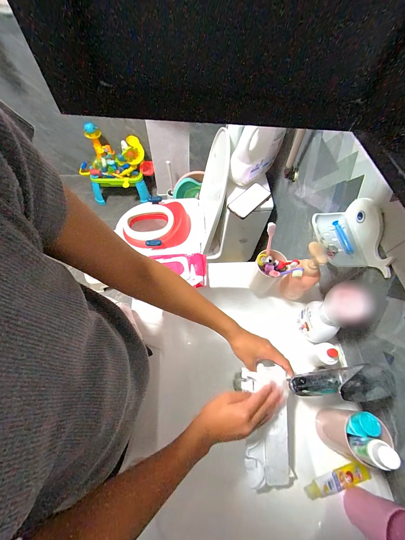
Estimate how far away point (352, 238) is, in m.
0.366
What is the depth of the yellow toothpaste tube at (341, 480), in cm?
39.0
